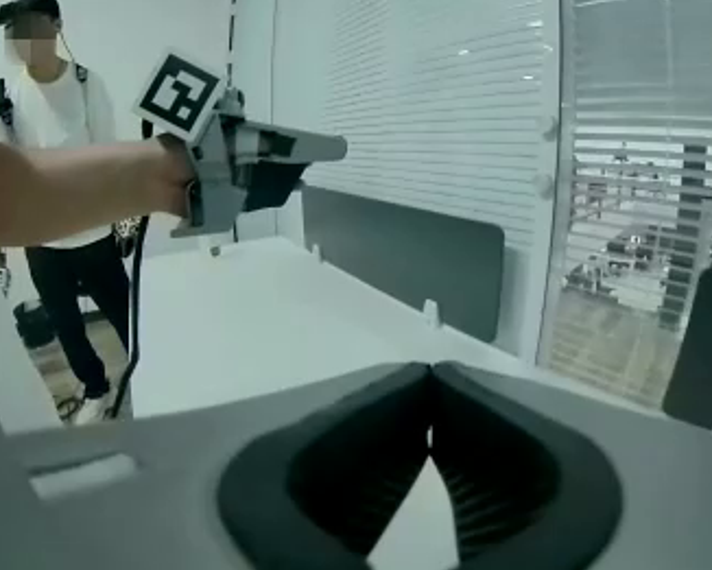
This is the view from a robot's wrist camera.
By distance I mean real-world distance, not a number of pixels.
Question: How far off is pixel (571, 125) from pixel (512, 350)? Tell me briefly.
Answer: ~0.424 metres

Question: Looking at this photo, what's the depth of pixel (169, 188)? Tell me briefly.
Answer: 0.277 metres.

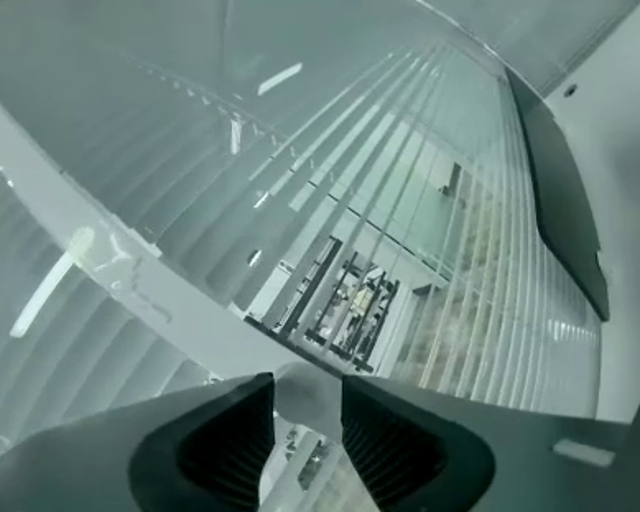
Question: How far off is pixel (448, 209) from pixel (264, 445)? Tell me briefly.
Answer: ~0.268 metres

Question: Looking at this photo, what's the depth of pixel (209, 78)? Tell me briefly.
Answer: 0.235 metres.

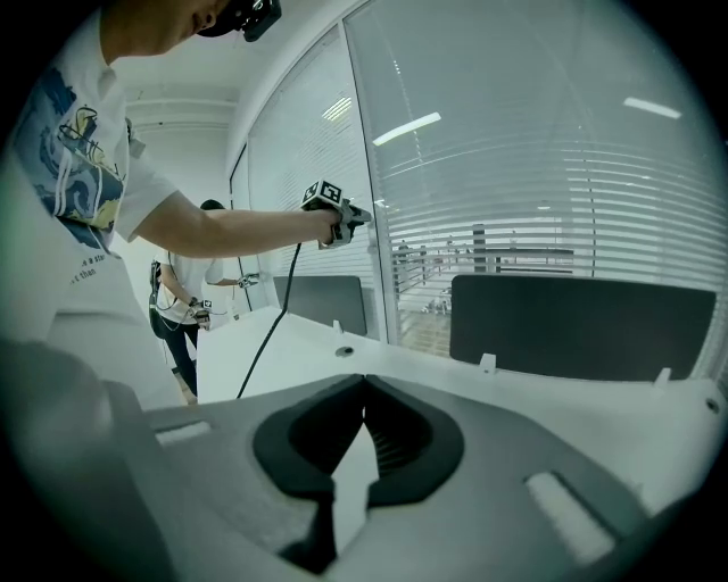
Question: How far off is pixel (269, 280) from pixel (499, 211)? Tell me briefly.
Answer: ~1.420 metres

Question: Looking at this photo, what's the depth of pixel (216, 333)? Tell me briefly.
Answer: 0.861 metres.

